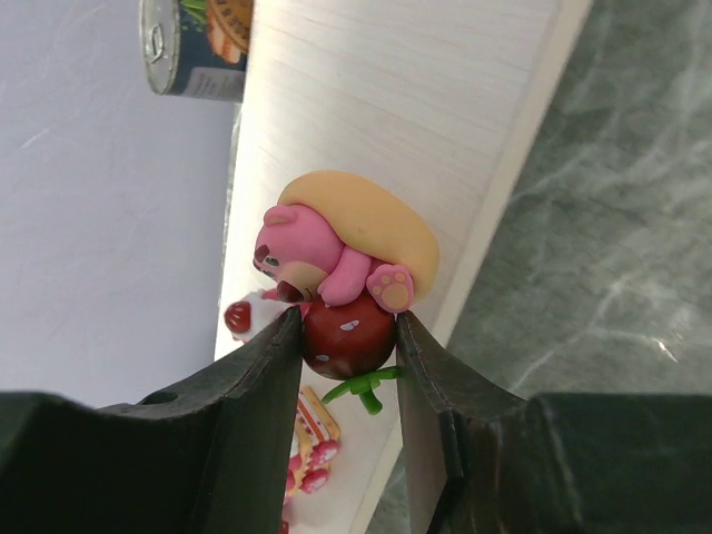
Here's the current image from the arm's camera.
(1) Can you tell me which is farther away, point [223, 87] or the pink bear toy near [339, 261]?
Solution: Point [223, 87].
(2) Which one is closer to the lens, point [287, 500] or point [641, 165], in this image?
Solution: Point [641, 165].
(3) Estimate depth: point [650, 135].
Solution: 6.5 inches.
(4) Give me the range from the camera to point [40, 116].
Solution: 15.1 inches.
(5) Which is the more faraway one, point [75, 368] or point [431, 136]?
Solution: Point [75, 368].
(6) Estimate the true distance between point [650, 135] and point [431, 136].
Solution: 3.3 inches.
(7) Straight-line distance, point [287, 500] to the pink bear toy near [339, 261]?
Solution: 9.3 inches.
